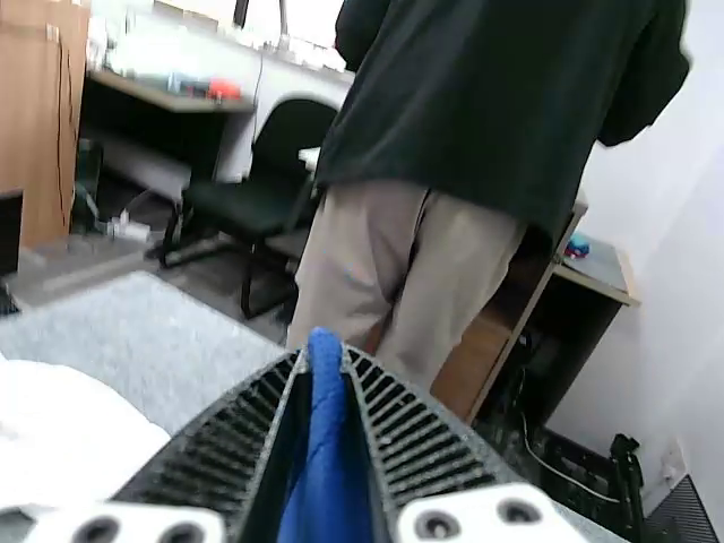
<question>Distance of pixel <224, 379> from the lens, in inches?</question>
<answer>23.7 inches</answer>
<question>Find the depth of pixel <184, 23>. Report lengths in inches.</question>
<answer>83.8 inches</answer>
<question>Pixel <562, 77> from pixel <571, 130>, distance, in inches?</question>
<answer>2.6 inches</answer>
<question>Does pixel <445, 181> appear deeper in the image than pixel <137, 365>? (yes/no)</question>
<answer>yes</answer>
